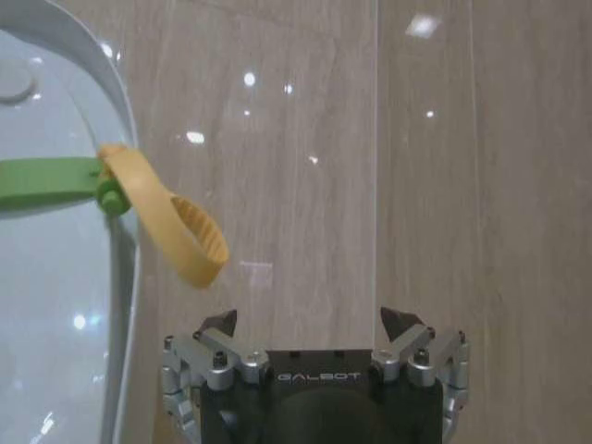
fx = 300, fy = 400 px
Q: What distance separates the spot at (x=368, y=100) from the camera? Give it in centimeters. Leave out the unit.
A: 67.5
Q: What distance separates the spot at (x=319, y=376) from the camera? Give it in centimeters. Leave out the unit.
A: 12.1
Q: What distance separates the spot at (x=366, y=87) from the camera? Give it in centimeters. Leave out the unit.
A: 67.9
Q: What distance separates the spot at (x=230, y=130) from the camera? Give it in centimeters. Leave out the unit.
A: 60.0
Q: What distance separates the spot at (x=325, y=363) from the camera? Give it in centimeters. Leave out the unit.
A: 12.9
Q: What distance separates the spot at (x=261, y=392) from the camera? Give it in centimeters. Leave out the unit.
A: 11.6
